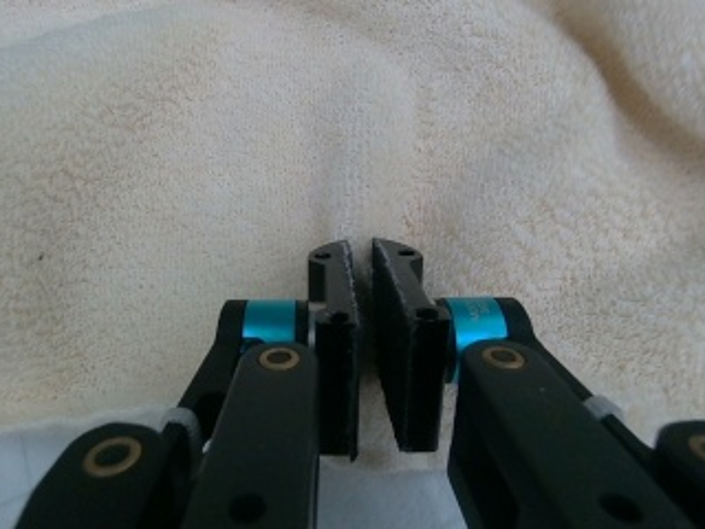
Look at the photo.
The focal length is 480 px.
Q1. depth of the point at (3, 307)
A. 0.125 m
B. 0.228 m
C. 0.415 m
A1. A

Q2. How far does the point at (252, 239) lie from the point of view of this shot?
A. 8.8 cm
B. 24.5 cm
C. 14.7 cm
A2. C

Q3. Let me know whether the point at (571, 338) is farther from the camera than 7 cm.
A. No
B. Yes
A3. B

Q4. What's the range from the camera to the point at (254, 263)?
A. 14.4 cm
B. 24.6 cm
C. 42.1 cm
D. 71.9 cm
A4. A

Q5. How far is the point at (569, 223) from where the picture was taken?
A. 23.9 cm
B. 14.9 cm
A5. B

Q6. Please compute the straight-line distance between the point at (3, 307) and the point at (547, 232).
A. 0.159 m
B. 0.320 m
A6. A

